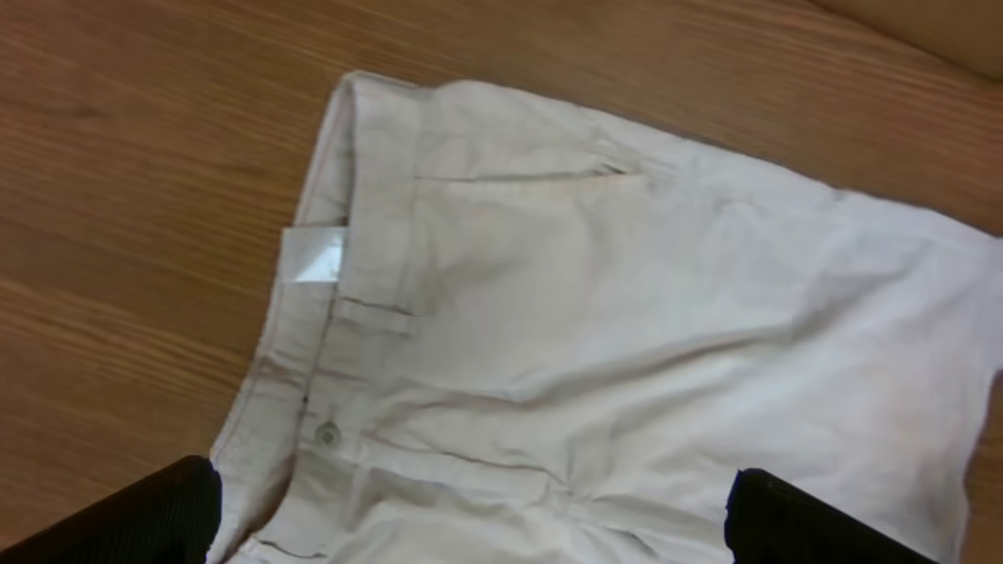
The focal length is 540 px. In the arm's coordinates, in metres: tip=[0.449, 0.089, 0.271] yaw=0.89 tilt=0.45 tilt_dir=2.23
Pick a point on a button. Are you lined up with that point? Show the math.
Button: pixel (327, 436)
Spot straight below the gripper: (429, 340)
Error right in the image ≈ -0.070 m
Error up in the image ≈ -0.067 m
Image right, in the arm's axes = (cos(yaw), sin(yaw)) = (cos(0.89), sin(0.89)) = (0.629, 0.777)
Image up, in the arm's axes = (-sin(yaw), cos(yaw)) = (-0.777, 0.629)
Move = error right * image right + error up * image up = -0.070 * (0.629, 0.777) + (-0.067) * (-0.777, 0.629) = (0.008, -0.097) m
Goal = tip + move = (0.449, 0.089) + (0.008, -0.097) = (0.457, -0.008) m
Distance to move = sqrt(0.008^2 + (-0.097)^2) = 0.097 m
Lined up (within 0.02 m)? 0.097 >= 0.02, so no
